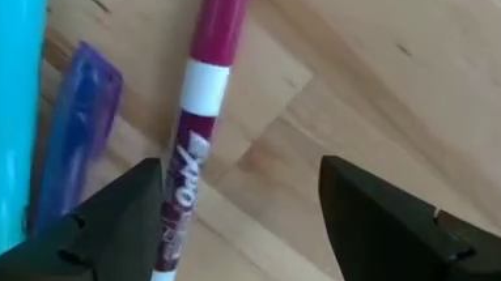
<question>If the gripper were lined up over the cyan marker @ (3, 89) but meant to reach the magenta marker @ (217, 35), which way should it shift in the image, right or left?</question>
<answer>right</answer>
<question>Ranking the objects by how close they appear to the image's bottom edge, closest first, does the cyan marker @ (3, 89) rank above the blue marker @ (73, 132)?</question>
<answer>no</answer>
<question>If you cut the photo vertically between the magenta marker @ (217, 35) and the blue marker @ (73, 132), would the blue marker @ (73, 132) be on the right-hand piece?</question>
<answer>no</answer>
<question>Cropping in from just one edge, from which edge, top or bottom, would the cyan marker @ (3, 89) survive longer than the magenta marker @ (217, 35)?</question>
<answer>top</answer>
<question>Which side of the image, left or right, is nearer to the blue marker @ (73, 132)?</question>
<answer>left</answer>
<question>If you convert top-origin pixel y to y-up coordinates using y' = height - y, which has the smaller y', the magenta marker @ (217, 35) or the blue marker @ (73, 132)?</question>
<answer>the blue marker</answer>
